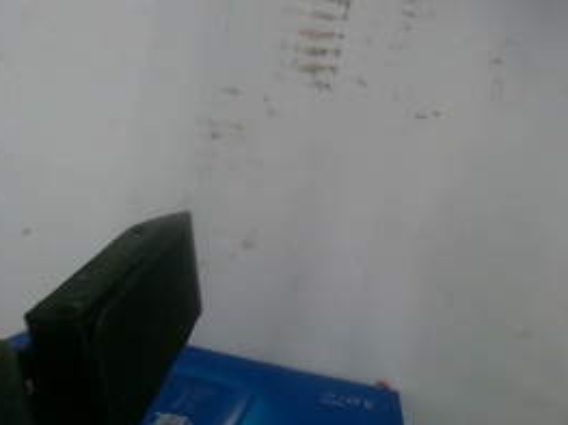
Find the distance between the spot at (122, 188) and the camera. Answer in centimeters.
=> 33.0 centimeters from the camera.
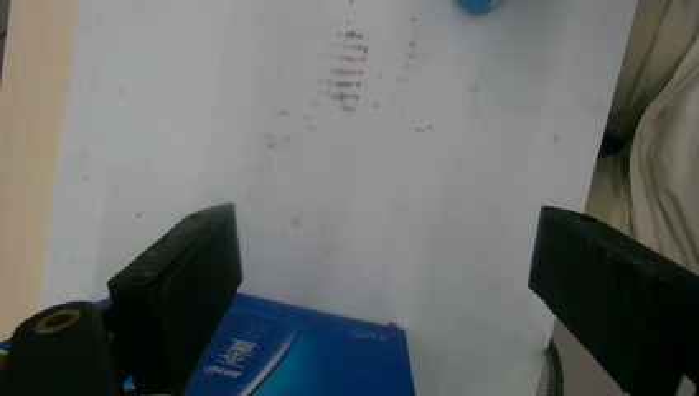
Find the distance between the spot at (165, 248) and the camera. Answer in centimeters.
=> 7.3 centimeters from the camera.
